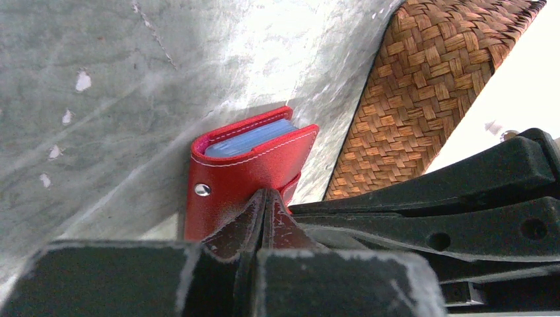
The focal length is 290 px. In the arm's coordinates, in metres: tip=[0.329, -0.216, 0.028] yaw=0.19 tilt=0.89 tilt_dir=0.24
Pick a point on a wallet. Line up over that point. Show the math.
Wallet: pixel (226, 178)
Going straight down, the gripper lands at: (239, 173)
Offset right in the image ≈ -0.020 m
Offset up in the image ≈ 0.031 m
Image right, in the arm's axes = (cos(yaw), sin(yaw)) = (cos(0.19), sin(0.19)) = (0.982, 0.189)
Image up, in the arm's axes = (-sin(yaw), cos(yaw)) = (-0.189, 0.982)
Move = offset right × image right + offset up × image up = -0.020 × (0.982, 0.189) + 0.031 × (-0.189, 0.982) = (-0.025, 0.027) m
New position = tip + move = (0.329, -0.216) + (-0.025, 0.027) = (0.304, -0.189) m
Length of the move = √((-0.025)² + 0.027²) = 0.037 m
Lined up before moving (within 0.02 m)? 0.037 ≥ 0.02, so no
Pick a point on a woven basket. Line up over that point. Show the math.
Woven basket: pixel (452, 37)
Going straight down, the gripper lands at: (239, 173)
Offset right in the image ≈ 0.153 m
Offset up in the image ≈ 0.037 m
Image right, in the arm's axes = (cos(yaw), sin(yaw)) = (cos(0.19), sin(0.19)) = (0.982, 0.189)
Image up, in the arm's axes = (-sin(yaw), cos(yaw)) = (-0.189, 0.982)
Move = offset right × image right + offset up × image up = 0.153 × (0.982, 0.189) + 0.037 × (-0.189, 0.982) = (0.143, 0.065) m
New position = tip + move = (0.329, -0.216) + (0.143, 0.065) = (0.472, -0.151) m
Length of the move = √(0.143² + 0.065²) = 0.157 m
Lined up before moving (within 0.02 m)? 0.157 ≥ 0.02, so no
